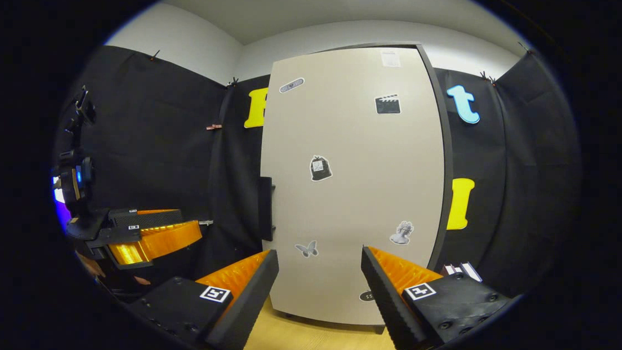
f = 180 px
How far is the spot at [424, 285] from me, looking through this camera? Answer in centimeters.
Around 6.4 centimeters
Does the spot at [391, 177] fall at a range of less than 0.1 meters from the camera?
No
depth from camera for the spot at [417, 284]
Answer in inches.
Around 2.8 inches
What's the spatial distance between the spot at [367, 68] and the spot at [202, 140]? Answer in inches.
Around 37.6 inches
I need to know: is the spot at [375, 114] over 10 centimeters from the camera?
Yes
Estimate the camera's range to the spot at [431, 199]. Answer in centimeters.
Around 23.8 centimeters
